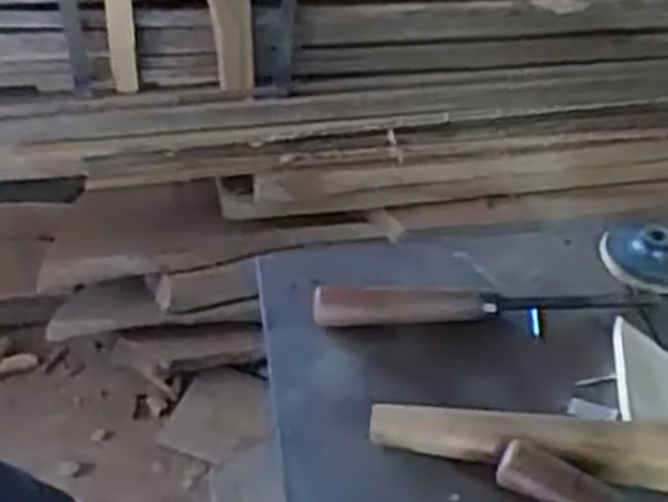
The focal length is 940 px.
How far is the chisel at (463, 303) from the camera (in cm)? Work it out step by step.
Edge pixels: (311, 305), (649, 305)
Actual span ≈ 27.5 cm
Span in the image = 649 - 311 = 338 px
Distance = focal length × actual span / span in the image = 940 × 27.5 / 338 = 76.5 cm
